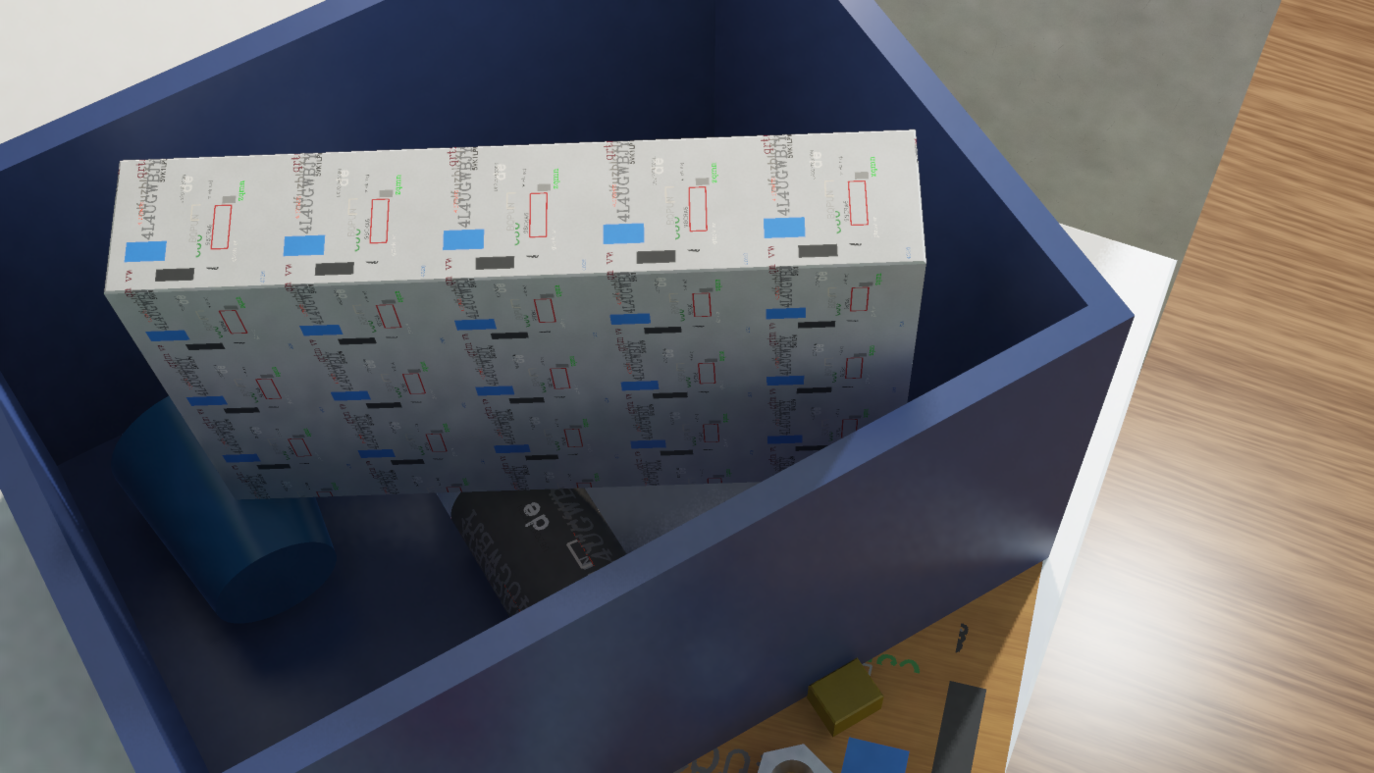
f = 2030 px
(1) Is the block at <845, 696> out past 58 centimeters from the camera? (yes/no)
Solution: Yes
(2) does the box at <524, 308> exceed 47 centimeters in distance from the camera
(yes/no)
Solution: Yes
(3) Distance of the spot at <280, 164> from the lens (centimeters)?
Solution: 73.9 centimeters
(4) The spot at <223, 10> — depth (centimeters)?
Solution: 113.4 centimeters
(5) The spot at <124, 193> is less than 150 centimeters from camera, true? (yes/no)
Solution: Yes
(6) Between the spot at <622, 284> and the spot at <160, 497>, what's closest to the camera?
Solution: The spot at <622, 284>
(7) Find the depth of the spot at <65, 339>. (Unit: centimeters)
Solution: 91.6 centimeters
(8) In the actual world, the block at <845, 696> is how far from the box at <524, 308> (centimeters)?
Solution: 27.6 centimeters
